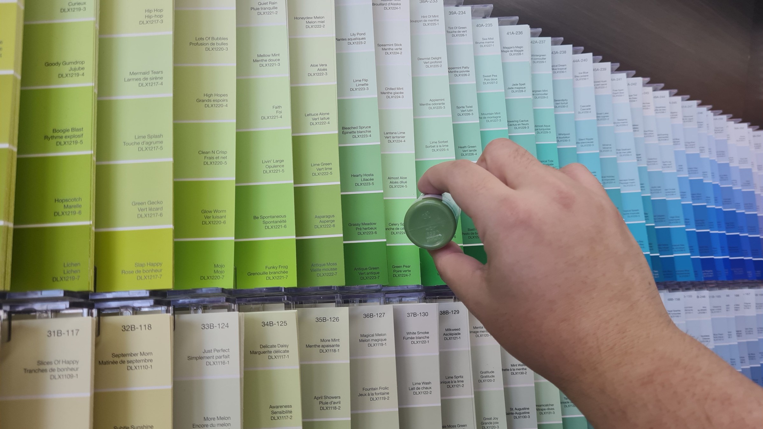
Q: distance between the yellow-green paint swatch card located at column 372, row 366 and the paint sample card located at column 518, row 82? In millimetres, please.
266 mm
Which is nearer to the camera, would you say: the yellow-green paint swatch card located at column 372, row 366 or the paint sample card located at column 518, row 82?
the yellow-green paint swatch card
